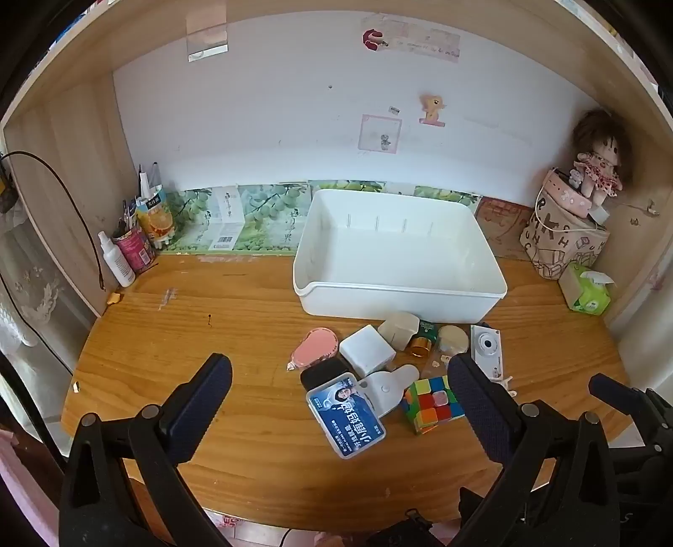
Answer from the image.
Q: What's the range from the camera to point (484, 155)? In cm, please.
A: 41.2 centimetres
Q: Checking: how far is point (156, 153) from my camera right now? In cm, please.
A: 41.0 centimetres
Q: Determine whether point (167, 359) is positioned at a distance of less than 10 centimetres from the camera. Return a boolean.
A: False
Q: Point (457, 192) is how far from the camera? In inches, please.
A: 18.7 inches
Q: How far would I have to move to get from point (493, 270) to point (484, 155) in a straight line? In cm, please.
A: 24.5 centimetres
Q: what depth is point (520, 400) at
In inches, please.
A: 11.3 inches
